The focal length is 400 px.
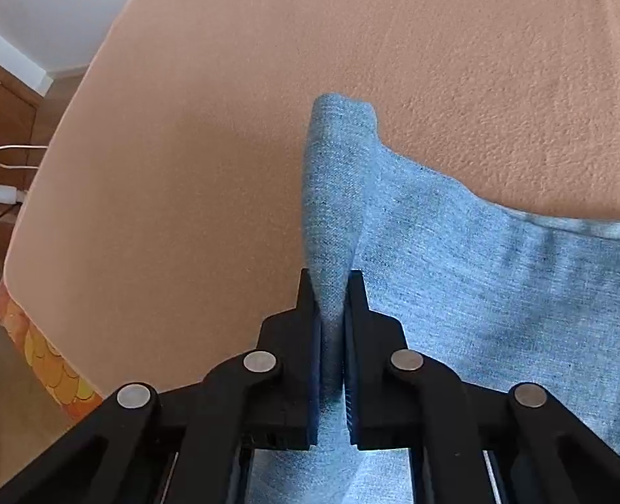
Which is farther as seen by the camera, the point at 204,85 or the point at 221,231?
the point at 204,85

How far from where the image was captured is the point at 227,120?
0.989 feet

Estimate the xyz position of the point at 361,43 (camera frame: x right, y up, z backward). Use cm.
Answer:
(3.8, 15.1, -26.6)

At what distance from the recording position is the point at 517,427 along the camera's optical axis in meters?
0.063

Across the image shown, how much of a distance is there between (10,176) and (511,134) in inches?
64.02

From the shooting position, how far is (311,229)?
123 mm

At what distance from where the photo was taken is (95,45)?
0.947 m

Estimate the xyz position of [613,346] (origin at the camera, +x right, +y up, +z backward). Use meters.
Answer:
(0.136, -0.051, -0.144)

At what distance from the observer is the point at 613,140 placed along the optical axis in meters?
0.174

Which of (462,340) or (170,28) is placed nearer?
(462,340)

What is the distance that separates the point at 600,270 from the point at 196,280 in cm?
24.4

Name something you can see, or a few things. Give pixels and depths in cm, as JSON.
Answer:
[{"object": "bed", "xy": [452, 27], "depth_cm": 23.7}, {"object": "pants", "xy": [549, 323], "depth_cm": 16.0}]

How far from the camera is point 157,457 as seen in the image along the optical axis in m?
0.069

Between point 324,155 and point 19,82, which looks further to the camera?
point 19,82

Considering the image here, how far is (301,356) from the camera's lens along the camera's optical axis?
0.088m

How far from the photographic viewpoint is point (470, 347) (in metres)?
0.170

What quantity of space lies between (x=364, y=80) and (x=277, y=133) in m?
0.072

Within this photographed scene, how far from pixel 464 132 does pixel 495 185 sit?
1.54 inches
